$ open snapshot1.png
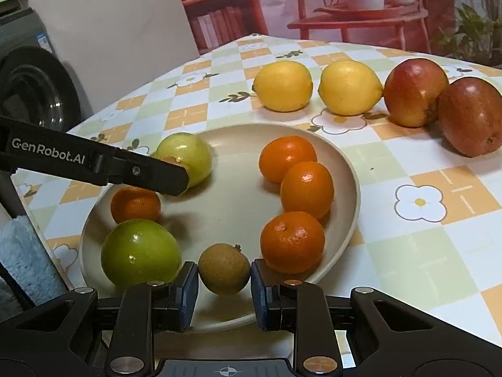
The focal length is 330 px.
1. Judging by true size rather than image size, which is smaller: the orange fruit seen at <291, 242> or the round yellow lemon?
the orange fruit
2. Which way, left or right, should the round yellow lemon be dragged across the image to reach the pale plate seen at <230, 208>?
left
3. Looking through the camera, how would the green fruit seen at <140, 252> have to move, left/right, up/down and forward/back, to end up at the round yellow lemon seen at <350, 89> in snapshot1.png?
right: 163 millimetres, up: 128 millimetres, forward: 105 millimetres
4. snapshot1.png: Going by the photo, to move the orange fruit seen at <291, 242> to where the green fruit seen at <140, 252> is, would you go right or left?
left
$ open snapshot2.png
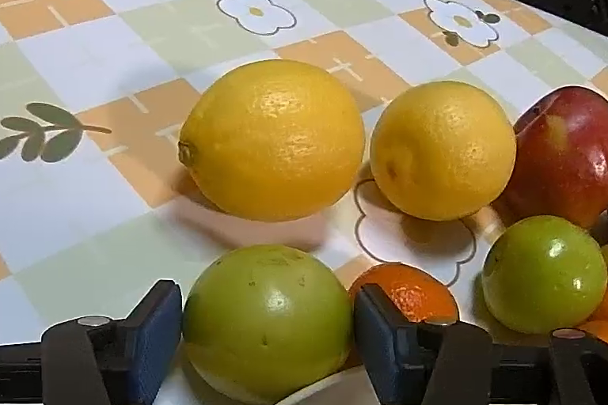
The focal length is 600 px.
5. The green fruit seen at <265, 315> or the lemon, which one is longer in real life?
the lemon
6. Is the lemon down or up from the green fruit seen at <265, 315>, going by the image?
up
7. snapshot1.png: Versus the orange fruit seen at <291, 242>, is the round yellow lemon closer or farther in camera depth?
farther
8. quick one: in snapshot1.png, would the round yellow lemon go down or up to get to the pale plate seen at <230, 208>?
down
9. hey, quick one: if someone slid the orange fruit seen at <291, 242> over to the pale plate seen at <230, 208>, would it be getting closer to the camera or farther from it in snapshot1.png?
farther
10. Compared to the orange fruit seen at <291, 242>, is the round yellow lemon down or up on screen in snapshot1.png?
up
